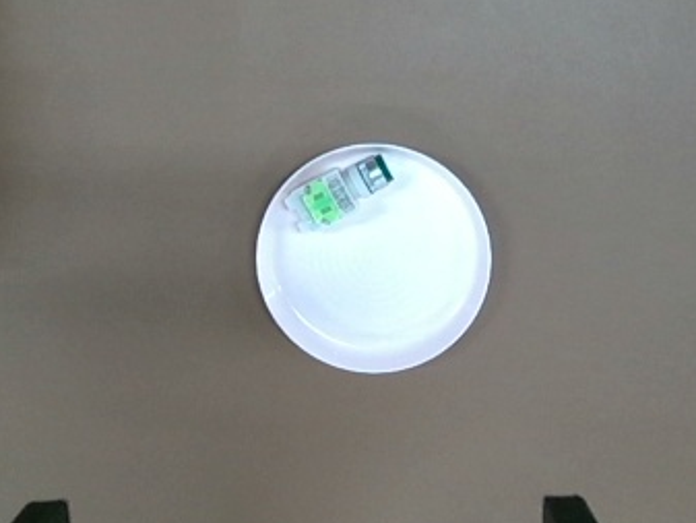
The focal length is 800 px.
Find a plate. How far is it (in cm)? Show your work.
Pixel: (376, 292)
Endpoints: (257, 259), (490, 259)
Span in pixels = 490 − 257 = 233 px
Physical span ≈ 18.4 cm
Distance from the camera = focal length × physical span / span in pixels = 800 × 18.4 / 233 = 63.2 cm
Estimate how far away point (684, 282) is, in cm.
63.9
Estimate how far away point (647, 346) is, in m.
0.65
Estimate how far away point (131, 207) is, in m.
0.65
